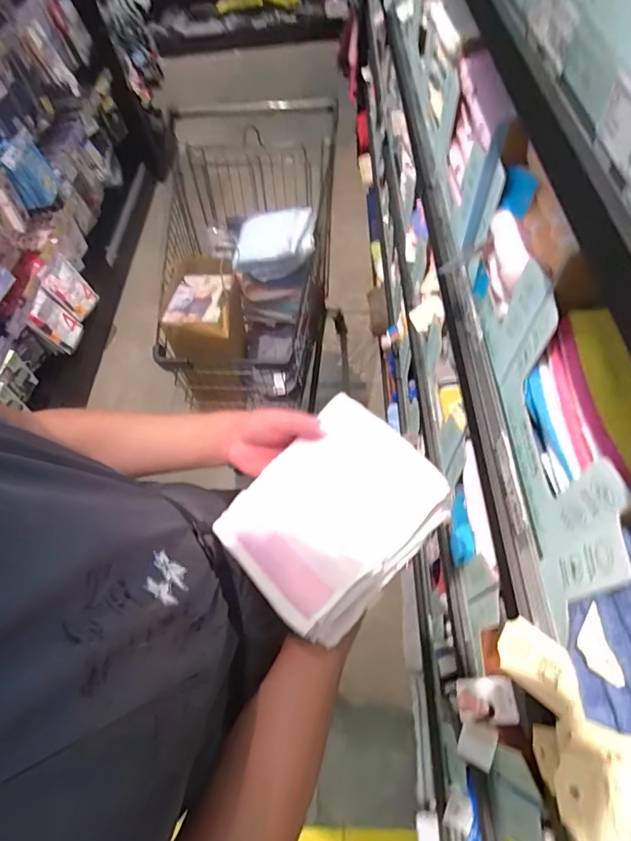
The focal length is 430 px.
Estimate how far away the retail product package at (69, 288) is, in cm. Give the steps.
Edges: (46, 263), (93, 310)
Actual size ≈ 25.5 cm
Size in the image = √((93 - 46)² + (310 - 263)²) = 66 px
Distance = focal length × actual size / size in the image = 430 × 25.5 / 66 = 166.1 cm
